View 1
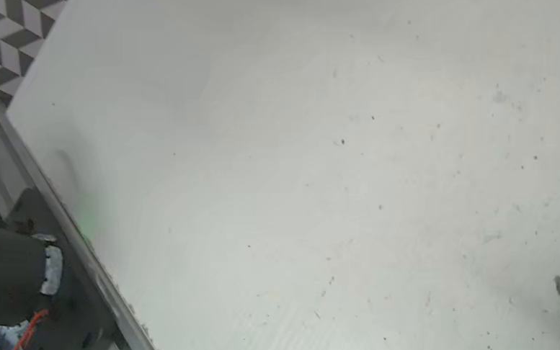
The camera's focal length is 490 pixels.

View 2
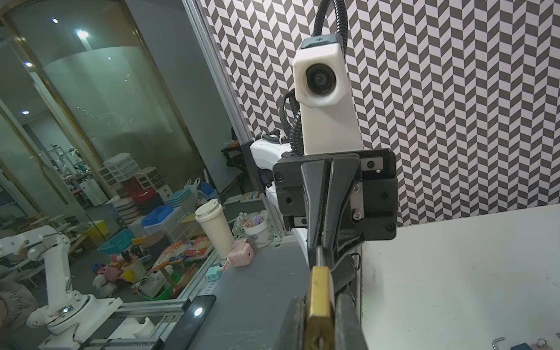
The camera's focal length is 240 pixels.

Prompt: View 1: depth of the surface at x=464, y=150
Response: 20.7 centimeters.

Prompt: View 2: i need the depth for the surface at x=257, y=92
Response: 71.5 centimeters.

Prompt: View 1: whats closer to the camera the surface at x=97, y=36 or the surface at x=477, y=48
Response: The surface at x=477, y=48.

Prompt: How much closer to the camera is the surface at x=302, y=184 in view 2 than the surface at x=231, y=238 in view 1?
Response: 10.8 centimeters.

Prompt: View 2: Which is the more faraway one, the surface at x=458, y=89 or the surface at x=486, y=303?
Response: The surface at x=458, y=89.

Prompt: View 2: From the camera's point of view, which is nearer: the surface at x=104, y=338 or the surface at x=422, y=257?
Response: The surface at x=422, y=257.

